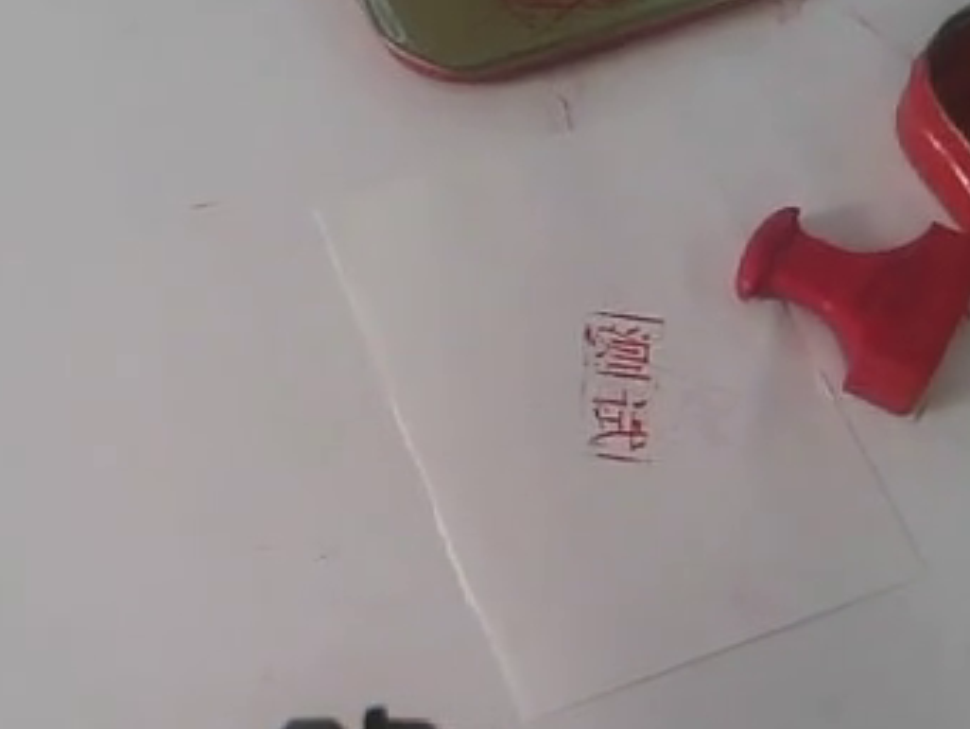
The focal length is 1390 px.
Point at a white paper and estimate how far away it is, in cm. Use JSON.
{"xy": [636, 534], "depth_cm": 32.6}
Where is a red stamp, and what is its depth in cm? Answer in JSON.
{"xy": [622, 341], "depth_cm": 34.6}
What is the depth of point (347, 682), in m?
0.31
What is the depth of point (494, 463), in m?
0.33
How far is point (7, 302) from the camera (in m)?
0.34
